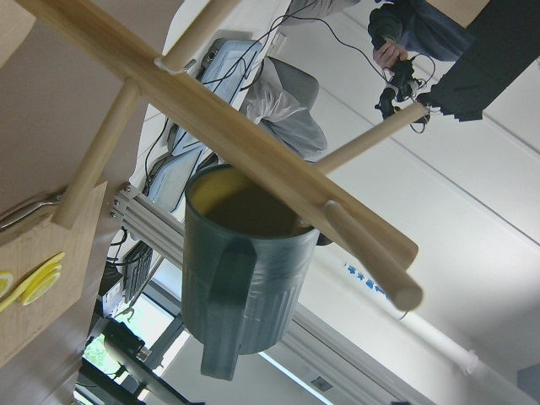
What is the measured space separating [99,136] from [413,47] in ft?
4.172

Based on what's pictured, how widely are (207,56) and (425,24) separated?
759 millimetres

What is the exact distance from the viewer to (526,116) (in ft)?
6.694

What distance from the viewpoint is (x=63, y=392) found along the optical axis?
1251 millimetres

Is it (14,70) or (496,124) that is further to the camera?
(496,124)

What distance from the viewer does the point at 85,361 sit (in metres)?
1.271

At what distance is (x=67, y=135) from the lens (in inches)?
15.89

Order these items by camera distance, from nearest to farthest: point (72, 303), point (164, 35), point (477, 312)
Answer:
point (164, 35) → point (72, 303) → point (477, 312)

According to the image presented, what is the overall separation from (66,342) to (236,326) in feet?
2.887

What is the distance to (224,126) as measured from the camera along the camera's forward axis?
0.197 meters

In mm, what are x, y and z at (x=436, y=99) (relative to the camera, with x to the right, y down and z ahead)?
(393, -248, 929)

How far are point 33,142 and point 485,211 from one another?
2.539 meters

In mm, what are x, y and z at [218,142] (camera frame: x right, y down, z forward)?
(-26, -32, 199)

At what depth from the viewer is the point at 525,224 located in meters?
2.318

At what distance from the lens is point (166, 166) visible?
0.958 m

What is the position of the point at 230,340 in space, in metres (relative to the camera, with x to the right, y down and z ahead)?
(-0.021, 0.070, 0.204)

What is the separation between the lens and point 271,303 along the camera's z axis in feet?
0.738

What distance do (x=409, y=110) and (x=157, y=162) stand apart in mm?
823

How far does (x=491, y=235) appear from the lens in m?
2.451

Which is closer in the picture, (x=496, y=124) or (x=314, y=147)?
(x=314, y=147)

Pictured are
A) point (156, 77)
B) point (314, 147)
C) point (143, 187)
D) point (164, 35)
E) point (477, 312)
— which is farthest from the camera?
point (477, 312)

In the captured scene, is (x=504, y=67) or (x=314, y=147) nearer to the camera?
(x=504, y=67)
